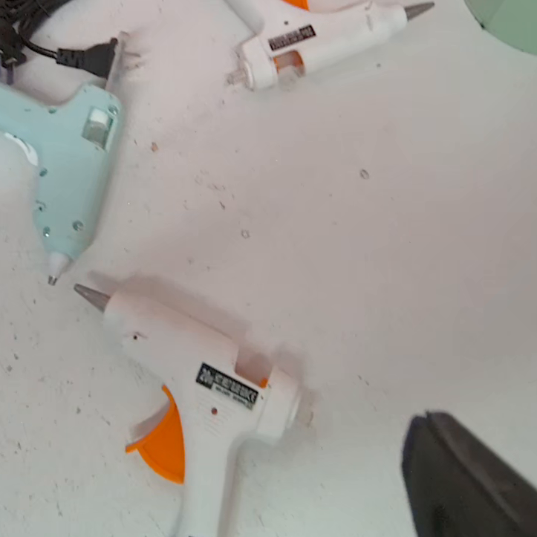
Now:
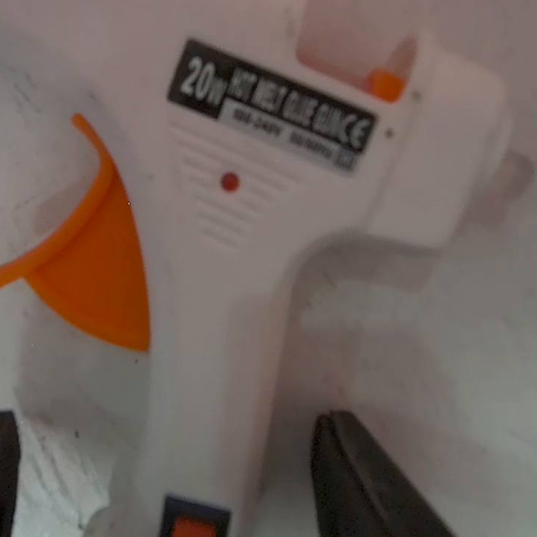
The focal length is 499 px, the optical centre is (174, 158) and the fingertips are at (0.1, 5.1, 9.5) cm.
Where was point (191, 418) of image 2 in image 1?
[199, 503]
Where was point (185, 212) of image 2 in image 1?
[199, 422]
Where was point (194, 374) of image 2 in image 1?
[200, 484]
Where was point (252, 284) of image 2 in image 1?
[220, 450]
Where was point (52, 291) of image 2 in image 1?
[145, 457]
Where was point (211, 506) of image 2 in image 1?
out of view
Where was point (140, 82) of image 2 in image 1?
[188, 376]
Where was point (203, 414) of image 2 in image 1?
[203, 501]
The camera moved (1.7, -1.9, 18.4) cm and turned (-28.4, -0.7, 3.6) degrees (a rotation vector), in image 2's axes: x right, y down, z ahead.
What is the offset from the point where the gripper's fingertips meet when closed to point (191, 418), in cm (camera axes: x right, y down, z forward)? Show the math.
Match in image 1: (199, 503)
Lens distortion: small, but non-square pixels can throw off triangulation
Depth ~ 8.1 cm
Right of the camera ~ 0.3 cm
Down from the camera ~ 3.9 cm
Offset = (right, down, depth) - fingertips = (0.3, 3.9, 8.1) - (0.1, 5.1, 9.5) = (0.2, -1.2, -1.4) cm
Would the fingertips close on that exact spot? maybe
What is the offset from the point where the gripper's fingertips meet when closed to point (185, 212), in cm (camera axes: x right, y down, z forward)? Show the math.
Match in image 1: (199, 422)
Lens distortion: small, but non-square pixels can throw off triangulation
Depth ~ 7.7 cm
Right of the camera = (x - centre x) * depth / focal length = (185 - 174) * 7.7 / 499 = 0.2 cm
Down from the camera = (y - centre y) * depth / focal length = (212 - 158) * 7.7 / 499 = 0.8 cm
Offset = (right, down, depth) - fingertips = (0.2, 0.8, 7.7) - (0.1, 5.1, 9.5) = (0.1, -4.3, -1.8) cm
Would the fingertips close on that exact spot? no
